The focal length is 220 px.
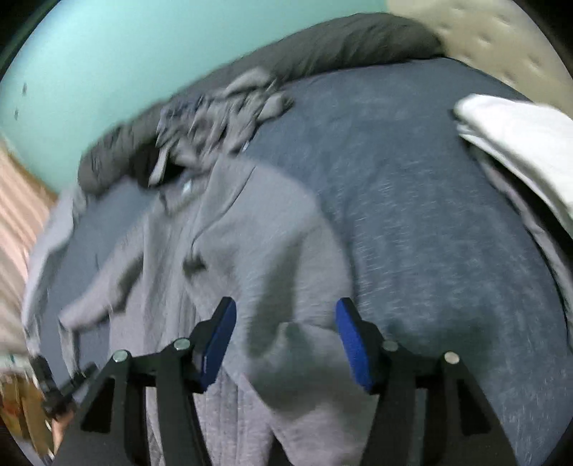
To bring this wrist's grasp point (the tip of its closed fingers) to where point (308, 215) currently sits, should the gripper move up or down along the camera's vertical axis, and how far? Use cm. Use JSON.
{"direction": "up", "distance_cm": 7.3}

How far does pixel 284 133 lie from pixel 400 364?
0.48 meters

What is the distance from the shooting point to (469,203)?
0.672ft

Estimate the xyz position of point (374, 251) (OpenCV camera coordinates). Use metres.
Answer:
(0.101, 0.007, 0.236)

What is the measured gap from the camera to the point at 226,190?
372 mm

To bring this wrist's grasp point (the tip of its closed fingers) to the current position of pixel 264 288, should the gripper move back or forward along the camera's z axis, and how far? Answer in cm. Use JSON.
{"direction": "forward", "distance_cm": 10.1}

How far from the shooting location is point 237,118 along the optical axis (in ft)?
1.58

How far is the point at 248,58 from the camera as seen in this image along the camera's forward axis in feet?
1.90

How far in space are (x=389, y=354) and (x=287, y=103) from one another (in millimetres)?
610

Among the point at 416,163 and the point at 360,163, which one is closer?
the point at 416,163

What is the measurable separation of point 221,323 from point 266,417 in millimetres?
161

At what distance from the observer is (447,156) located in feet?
0.82

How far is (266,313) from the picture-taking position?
21.6 cm

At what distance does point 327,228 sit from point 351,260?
47 mm

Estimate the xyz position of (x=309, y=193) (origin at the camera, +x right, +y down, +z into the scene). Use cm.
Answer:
(3.2, -7.1, 29.0)

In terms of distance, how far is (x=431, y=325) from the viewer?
167mm

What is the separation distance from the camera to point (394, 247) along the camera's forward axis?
8.99 inches

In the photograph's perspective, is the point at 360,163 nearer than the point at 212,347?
No

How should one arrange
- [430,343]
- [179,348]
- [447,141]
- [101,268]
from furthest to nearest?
[101,268], [447,141], [430,343], [179,348]

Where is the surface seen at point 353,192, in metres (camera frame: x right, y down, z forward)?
(0.094, -0.073, 0.288)

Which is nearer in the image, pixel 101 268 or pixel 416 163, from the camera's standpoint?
pixel 416 163

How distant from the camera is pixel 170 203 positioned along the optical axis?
0.44 m

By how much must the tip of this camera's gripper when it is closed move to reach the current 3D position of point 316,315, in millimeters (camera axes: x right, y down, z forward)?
(29, 33, 78)

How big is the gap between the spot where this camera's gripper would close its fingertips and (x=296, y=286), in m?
0.10

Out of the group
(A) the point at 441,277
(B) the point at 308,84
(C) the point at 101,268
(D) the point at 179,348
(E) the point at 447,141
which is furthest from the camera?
(B) the point at 308,84

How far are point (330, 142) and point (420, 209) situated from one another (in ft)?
0.69

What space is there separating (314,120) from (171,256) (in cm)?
40.7
